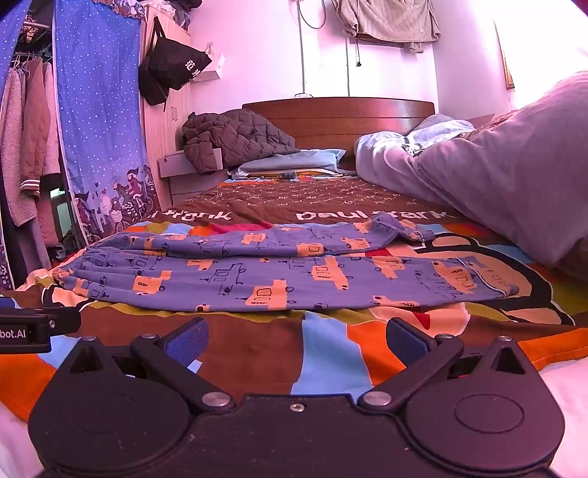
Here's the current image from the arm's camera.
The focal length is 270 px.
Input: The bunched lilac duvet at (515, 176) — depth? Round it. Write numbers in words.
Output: thirty-four centimetres
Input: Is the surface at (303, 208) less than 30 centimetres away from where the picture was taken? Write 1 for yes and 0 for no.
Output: 0
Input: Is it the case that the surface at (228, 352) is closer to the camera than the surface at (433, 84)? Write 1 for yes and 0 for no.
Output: 1
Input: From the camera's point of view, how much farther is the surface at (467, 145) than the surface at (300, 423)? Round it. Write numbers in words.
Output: forty-eight centimetres
